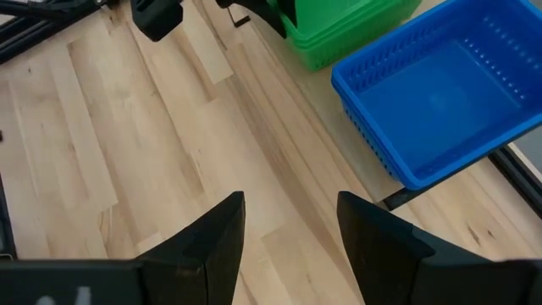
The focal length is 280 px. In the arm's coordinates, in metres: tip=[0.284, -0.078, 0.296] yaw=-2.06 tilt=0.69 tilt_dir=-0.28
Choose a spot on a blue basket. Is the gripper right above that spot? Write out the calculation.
Blue basket: pixel (439, 87)
Going straight down, the gripper lands at: (312, 233)
Gap right in the picture ≈ 0.128 m
Gap up in the picture ≈ 0.126 m
Picture right, in the arm's axes = (cos(yaw), sin(yaw)) = (cos(-2.06), sin(-2.06)) = (-0.470, -0.883)
Picture up, in the arm's axes = (-sin(yaw), cos(yaw)) = (0.883, -0.470)
Move = gap right × picture right + gap up × picture up = 0.128 × (-0.470, -0.883) + 0.126 × (0.883, -0.470) = (0.051, -0.172) m
New position = tip + move = (0.284, -0.078) + (0.051, -0.172) = (0.335, -0.250) m
Distance to move = √(0.051² + (-0.172)²) = 0.179 m
Lined up (within 0.02 m)? 0.179 ≥ 0.02, so no
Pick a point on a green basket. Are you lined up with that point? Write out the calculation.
Green basket: pixel (340, 24)
Going straight down, the gripper lands at: (312, 233)
Gap right in the picture ≈ 0.036 m
Gap up in the picture ≈ 0.170 m
Picture right, in the arm's axes = (cos(yaw), sin(yaw)) = (cos(-2.06), sin(-2.06)) = (-0.470, -0.883)
Picture up, in the arm's axes = (-sin(yaw), cos(yaw)) = (0.883, -0.470)
Move = gap right × picture right + gap up × picture up = 0.036 × (-0.470, -0.883) + 0.170 × (0.883, -0.470) = (0.133, -0.112) m
New position = tip + move = (0.284, -0.078) + (0.133, -0.112) = (0.417, -0.190) m
Distance to move = √(0.133² + (-0.112)²) = 0.174 m
Lined up (within 0.02 m)? 0.174 ≥ 0.02, so no
